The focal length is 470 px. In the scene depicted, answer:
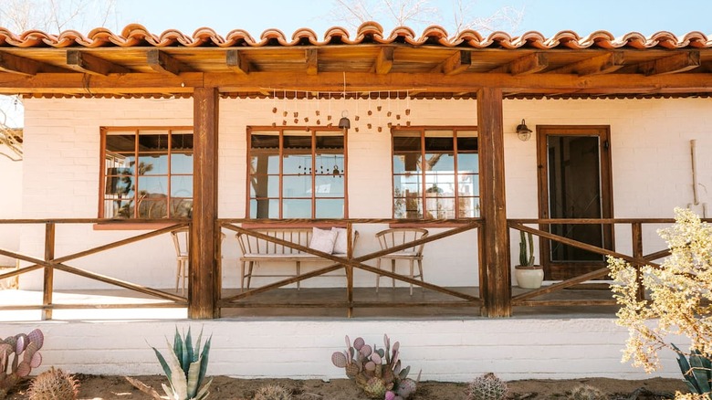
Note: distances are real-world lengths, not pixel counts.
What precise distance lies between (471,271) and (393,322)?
2.44m

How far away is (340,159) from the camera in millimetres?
6207

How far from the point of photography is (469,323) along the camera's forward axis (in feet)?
12.9

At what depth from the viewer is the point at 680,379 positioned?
3.96m

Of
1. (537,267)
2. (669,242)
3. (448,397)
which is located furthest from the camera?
(537,267)

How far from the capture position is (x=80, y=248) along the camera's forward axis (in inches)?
233

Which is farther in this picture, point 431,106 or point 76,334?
point 431,106

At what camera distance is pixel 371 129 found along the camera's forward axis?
6.16 meters

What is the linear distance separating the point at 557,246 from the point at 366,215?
264cm

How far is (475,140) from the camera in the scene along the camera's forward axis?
20.7ft

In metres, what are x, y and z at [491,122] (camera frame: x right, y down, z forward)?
(1.19, -0.68, 4.10)

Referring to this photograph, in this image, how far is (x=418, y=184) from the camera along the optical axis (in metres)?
6.23

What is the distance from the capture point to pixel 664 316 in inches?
110

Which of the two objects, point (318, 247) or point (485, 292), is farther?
point (318, 247)

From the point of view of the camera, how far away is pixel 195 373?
124 inches

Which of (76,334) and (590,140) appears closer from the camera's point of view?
(76,334)

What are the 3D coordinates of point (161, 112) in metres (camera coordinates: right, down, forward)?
(-2.55, -1.14, 6.11)

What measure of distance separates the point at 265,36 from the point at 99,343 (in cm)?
287

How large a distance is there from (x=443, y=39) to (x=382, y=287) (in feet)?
11.1

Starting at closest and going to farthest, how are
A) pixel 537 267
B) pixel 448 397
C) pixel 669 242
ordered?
pixel 669 242 < pixel 448 397 < pixel 537 267

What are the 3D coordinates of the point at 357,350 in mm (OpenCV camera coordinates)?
(11, 1171, 3635)

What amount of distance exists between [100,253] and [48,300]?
2.02 m

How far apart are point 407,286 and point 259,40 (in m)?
3.67
